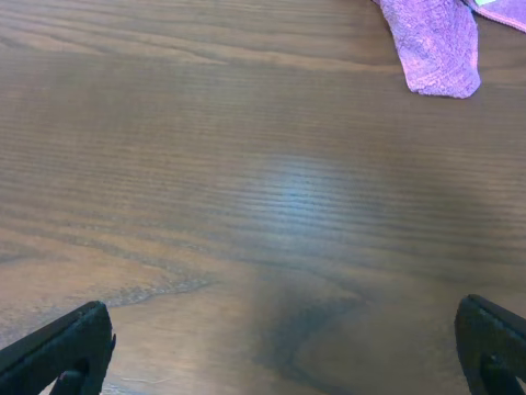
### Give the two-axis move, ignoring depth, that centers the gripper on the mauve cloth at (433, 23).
Relative to where the gripper currently aims, the mauve cloth lies 11.6 cm to the right and 7.9 cm up.

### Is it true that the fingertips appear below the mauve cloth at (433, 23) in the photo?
Yes.

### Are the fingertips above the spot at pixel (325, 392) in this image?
Yes.

